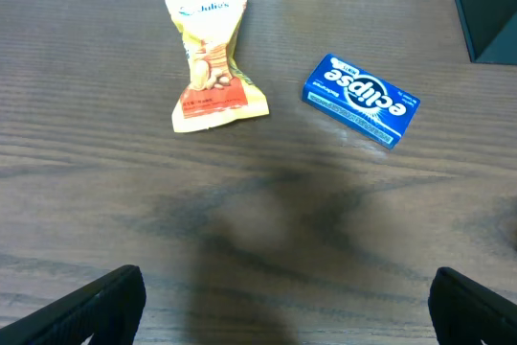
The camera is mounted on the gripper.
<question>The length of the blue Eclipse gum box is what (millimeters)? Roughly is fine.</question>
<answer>76 mm.</answer>
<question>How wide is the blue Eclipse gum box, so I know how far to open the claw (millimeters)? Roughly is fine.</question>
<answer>38 mm.</answer>
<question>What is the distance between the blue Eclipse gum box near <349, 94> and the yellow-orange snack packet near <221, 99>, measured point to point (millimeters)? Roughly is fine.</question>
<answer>88 mm.</answer>
